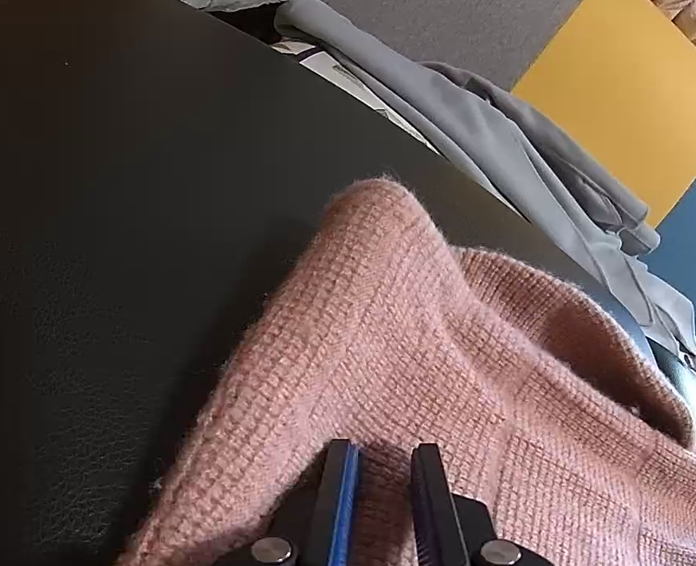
depth of pixel 251,280:
15cm
pixel 463,63 distance from lens:
74cm
camera depth of pixel 210,540:
8cm
distance camera to pixel 202,300:
14cm
est. distance pixel 678,241 to pixel 251,280:
91cm
